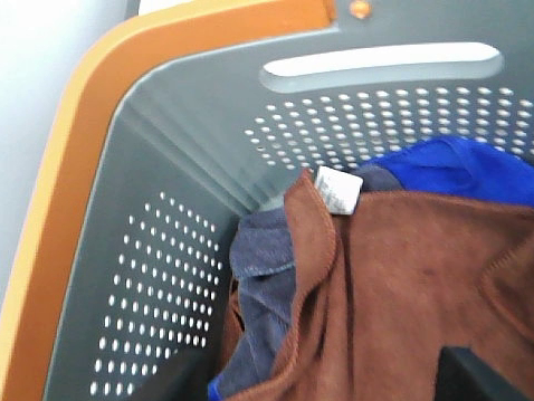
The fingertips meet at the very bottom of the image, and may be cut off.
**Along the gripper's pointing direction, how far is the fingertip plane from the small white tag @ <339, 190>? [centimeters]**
21.5 centimeters.

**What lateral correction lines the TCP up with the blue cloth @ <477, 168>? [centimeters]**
Right: 9.6 centimeters.

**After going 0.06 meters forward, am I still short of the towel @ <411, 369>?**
Yes.

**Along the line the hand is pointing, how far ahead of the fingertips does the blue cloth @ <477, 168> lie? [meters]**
0.214 meters.

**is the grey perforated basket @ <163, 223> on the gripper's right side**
No.

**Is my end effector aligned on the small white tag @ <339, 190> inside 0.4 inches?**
No.

